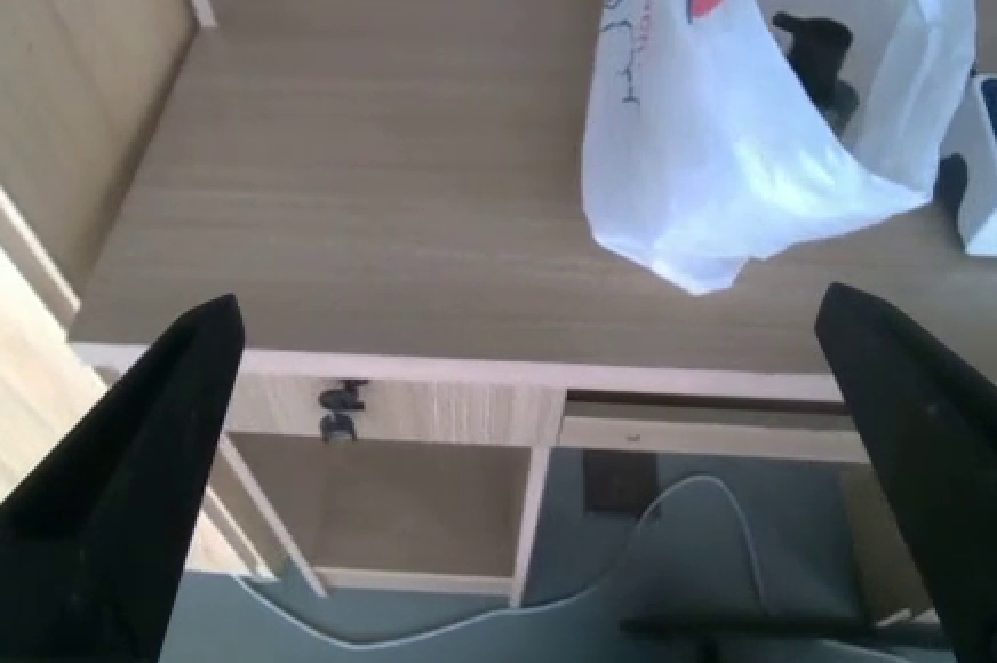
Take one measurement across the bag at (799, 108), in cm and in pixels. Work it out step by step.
Actual size ≈ 20.3 cm
Edge pixels: (588, 108), (954, 108)
Size in the image = 954 − 588 = 366 px
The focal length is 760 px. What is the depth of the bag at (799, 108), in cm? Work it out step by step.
Distance from the camera = focal length × actual size / size in the image = 760 × 20.3 / 366 = 42.2 cm
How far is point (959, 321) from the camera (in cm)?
47.2
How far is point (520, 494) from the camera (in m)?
0.873
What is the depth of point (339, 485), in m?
1.032
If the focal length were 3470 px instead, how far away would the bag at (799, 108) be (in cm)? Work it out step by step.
Distance from the camera = focal length × actual size / size in the image = 3470 × 20.3 / 366 = 192.5 cm
